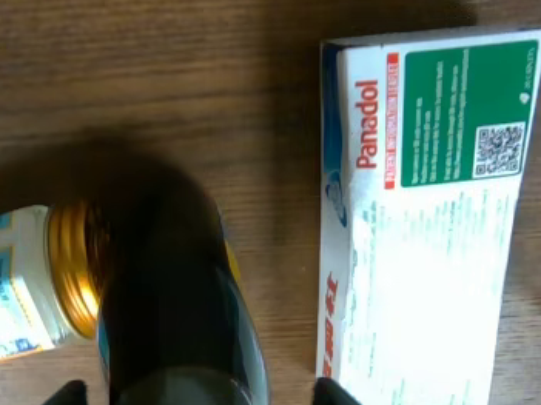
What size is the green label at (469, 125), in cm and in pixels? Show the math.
Real size ~ 3.3 cm
Opposite edges: (469, 48), (469, 179)
Size in pixels = 179 - 48 = 131 px
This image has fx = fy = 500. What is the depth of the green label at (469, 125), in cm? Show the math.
Depth = focal length * real size / size in pixels = 500 * 3.3 / 131 = 12.6 cm
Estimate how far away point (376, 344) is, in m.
0.153
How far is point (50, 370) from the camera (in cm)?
18.3
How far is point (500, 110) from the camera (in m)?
0.125
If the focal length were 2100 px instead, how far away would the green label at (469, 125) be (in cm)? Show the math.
Depth = focal length * real size / size in pixels = 2100 * 3.3 / 131 = 52.9 cm
